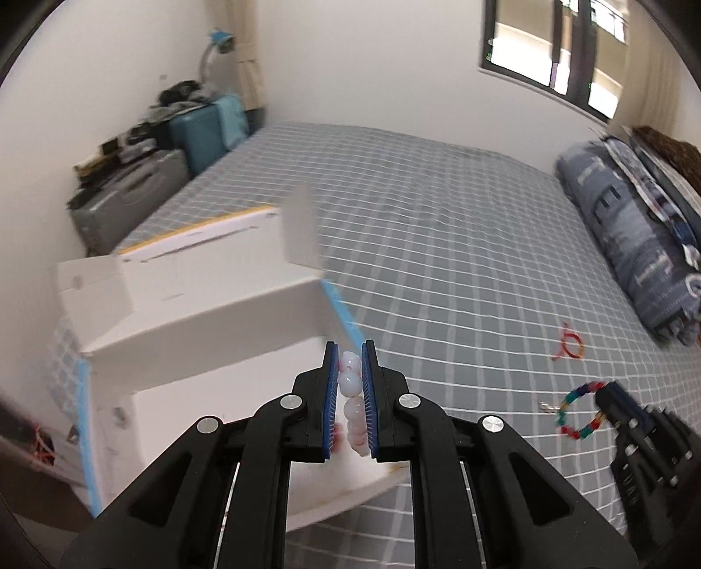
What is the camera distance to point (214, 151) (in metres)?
0.905

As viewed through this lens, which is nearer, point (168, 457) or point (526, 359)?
point (168, 457)

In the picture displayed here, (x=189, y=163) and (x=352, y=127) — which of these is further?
(x=352, y=127)

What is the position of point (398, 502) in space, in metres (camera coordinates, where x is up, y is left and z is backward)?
(-0.249, -0.058, -0.237)

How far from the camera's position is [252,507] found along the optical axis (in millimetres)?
40

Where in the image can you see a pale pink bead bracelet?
[353,394]

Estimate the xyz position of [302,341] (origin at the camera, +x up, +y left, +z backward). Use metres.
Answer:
(-0.078, 0.067, -0.387)

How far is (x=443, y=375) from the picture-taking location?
0.357 meters

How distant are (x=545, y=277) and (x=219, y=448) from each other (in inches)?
27.90

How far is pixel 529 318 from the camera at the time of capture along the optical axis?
0.438 meters

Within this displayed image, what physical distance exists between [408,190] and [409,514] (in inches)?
31.31

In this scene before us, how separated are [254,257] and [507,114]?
114.6 centimetres

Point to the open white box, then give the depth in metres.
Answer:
[210, 315], 0.274 metres

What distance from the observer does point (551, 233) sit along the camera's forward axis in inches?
26.81

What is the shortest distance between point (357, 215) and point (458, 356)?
0.431 m

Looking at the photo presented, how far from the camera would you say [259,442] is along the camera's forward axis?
61 millimetres

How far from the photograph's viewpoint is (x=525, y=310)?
45.4cm

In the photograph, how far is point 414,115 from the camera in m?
0.968

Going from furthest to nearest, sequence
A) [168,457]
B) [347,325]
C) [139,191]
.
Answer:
1. [139,191]
2. [347,325]
3. [168,457]
